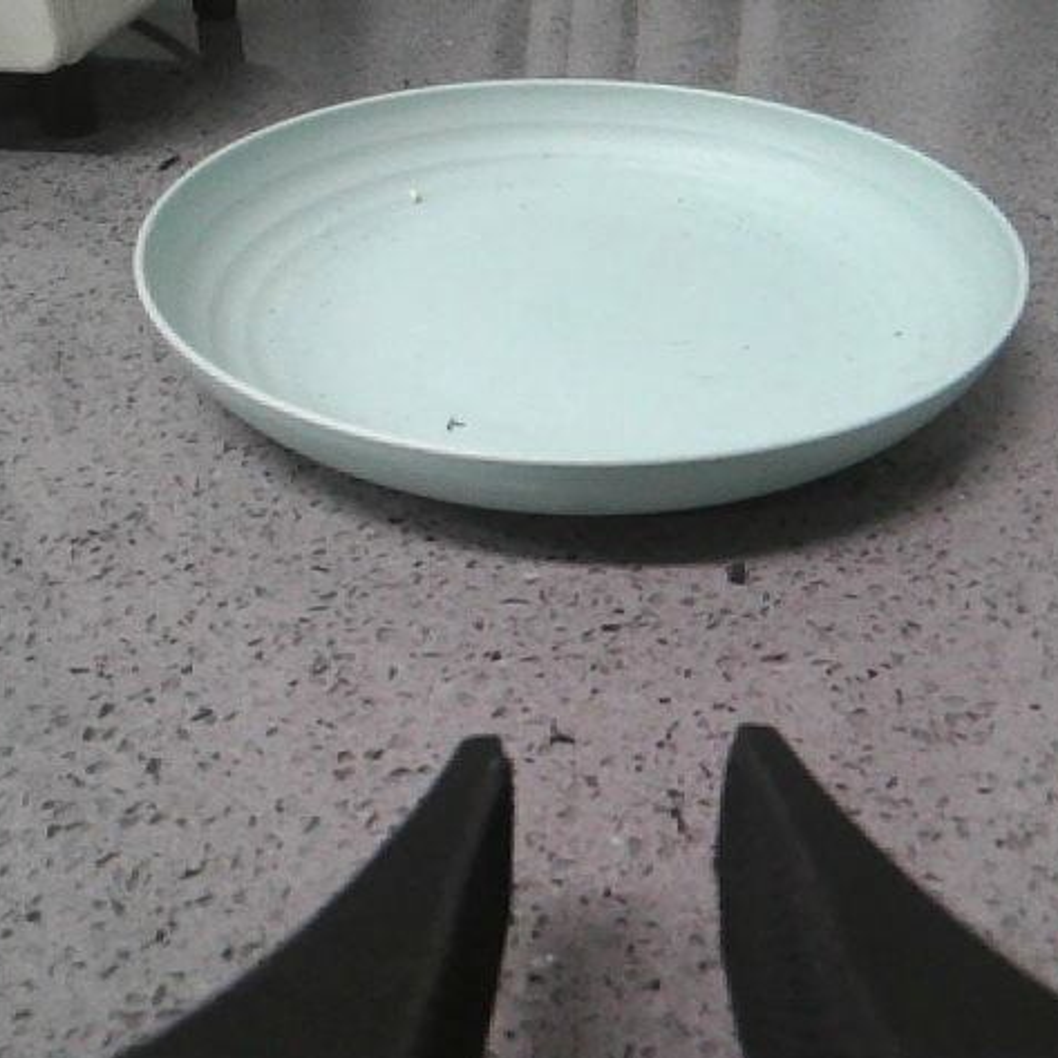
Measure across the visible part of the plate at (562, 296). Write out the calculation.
Real size ≈ 18.2 cm
Edges: (142, 297), (1023, 297)
Size in pixels = 1023 - 142 = 881 px
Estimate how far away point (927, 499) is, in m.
0.223
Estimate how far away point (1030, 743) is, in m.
0.174
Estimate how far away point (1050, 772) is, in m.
0.170
